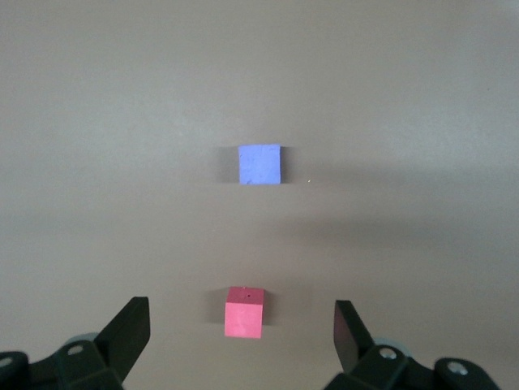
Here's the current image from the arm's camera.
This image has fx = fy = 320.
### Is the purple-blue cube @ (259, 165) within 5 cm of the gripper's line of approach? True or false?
false

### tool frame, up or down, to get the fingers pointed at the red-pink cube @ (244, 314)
Go down.

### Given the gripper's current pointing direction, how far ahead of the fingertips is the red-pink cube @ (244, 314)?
32.8 cm more.

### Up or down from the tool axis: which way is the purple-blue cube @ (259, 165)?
Go up.

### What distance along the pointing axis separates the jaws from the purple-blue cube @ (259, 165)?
31.7 cm in the pointing direction.

